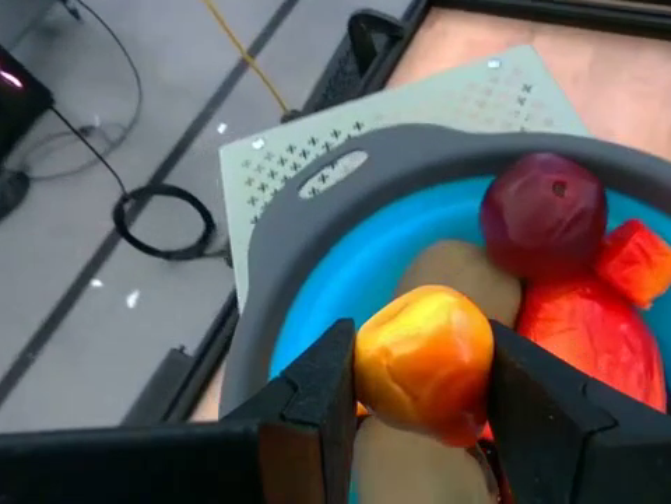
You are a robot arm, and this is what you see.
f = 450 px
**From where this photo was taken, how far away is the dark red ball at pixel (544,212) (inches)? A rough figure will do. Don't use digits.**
Six inches.

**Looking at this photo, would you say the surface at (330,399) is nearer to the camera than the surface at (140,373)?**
Yes.

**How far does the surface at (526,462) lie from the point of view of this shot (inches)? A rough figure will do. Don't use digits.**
Three inches.

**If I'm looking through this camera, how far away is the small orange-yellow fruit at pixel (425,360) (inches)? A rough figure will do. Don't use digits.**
Three inches.

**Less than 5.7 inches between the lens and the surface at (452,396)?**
Yes.

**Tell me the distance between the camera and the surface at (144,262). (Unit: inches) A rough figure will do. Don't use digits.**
Sixty-three inches.

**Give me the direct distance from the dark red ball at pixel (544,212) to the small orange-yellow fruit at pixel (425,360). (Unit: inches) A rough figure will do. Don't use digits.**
Four inches.

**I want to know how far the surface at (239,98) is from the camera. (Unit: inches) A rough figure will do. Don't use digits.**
Seventy-five inches.

